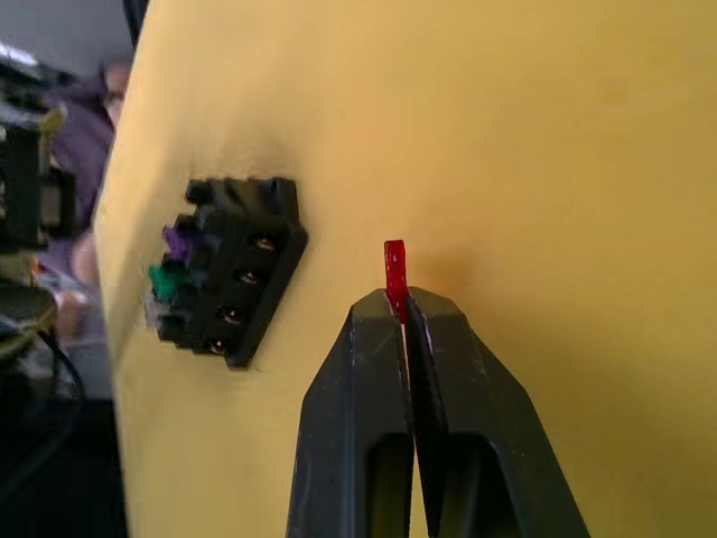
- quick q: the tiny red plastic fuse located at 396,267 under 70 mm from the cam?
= no
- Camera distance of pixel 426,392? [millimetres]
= 69
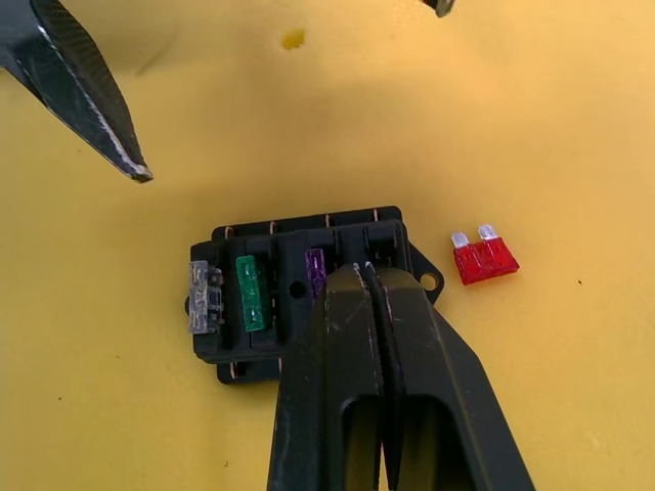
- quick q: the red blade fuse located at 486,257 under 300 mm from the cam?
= yes
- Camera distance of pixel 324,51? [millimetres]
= 176
